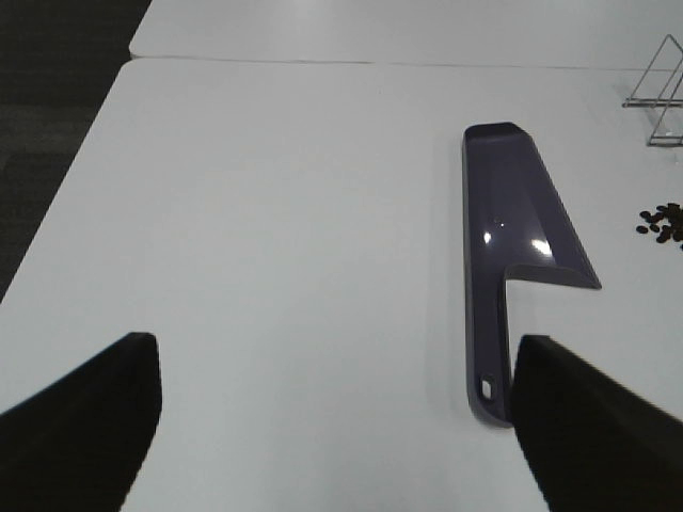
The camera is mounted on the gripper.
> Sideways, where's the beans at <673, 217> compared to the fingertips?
Looks like 29.2 centimeters to the right.
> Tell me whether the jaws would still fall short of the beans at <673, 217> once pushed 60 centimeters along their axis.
No
